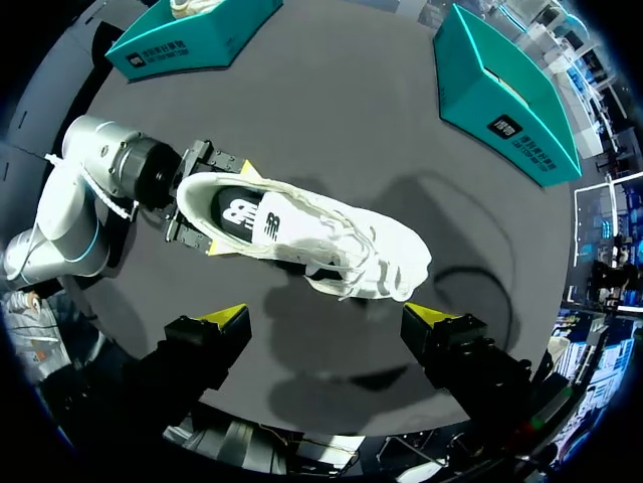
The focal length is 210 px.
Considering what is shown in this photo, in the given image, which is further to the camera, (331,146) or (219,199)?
(331,146)

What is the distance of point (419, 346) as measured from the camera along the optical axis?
90 mm

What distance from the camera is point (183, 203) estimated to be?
0.553 feet

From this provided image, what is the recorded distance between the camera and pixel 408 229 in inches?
9.07

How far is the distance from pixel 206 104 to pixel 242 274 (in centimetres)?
29.8

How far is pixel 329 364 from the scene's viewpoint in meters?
0.271

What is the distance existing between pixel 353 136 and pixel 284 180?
0.395ft

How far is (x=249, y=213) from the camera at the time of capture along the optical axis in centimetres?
23.8

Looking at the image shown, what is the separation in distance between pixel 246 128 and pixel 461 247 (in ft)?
1.272

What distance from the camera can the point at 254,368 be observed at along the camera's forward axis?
26.2cm

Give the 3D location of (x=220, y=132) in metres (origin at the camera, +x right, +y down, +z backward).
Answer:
(-0.166, -0.157, -0.281)

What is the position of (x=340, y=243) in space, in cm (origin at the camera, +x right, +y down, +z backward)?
(1.3, 1.0, -19.7)

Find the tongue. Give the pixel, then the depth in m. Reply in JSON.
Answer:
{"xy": [337, 242], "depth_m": 0.196}

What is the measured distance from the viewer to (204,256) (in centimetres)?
26.9

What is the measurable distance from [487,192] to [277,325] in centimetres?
41.7

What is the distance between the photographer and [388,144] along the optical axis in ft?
0.969

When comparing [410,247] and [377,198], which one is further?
[377,198]

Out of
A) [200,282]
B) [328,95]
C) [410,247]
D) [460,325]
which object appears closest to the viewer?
[460,325]
